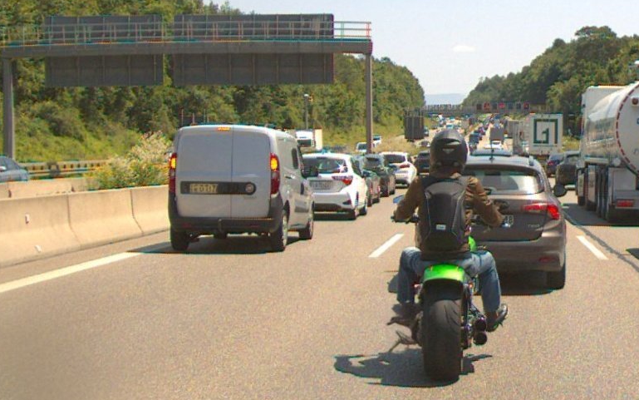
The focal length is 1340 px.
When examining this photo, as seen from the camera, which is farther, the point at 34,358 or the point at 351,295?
the point at 351,295

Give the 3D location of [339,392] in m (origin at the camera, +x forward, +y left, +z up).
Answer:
(8.74, -0.13, -1.18)

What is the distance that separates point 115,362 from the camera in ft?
32.8

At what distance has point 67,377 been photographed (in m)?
9.42

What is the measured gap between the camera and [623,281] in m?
16.1

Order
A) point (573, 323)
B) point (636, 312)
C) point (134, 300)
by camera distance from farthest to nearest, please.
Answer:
point (134, 300)
point (636, 312)
point (573, 323)

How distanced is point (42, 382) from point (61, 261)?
10262 millimetres

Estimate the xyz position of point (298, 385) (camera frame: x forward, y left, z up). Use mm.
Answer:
(8955, 125, -1156)

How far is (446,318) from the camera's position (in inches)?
346

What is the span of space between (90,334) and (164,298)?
2645 mm

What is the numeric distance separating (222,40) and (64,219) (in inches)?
2385

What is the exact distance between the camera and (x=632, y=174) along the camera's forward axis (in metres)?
30.0

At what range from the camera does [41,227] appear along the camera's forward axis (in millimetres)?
19809

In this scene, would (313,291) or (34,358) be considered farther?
(313,291)

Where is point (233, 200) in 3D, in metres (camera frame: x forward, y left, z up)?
(20.73, 1.29, -0.01)

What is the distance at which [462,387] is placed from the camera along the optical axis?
29.2 feet

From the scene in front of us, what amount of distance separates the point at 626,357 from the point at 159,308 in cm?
514

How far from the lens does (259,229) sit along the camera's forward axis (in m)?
20.7

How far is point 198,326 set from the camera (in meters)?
12.1

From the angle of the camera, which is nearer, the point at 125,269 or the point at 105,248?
the point at 125,269

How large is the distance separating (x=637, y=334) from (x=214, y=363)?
376 cm

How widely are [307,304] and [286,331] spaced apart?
199cm

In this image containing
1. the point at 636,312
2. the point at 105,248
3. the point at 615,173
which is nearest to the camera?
the point at 636,312
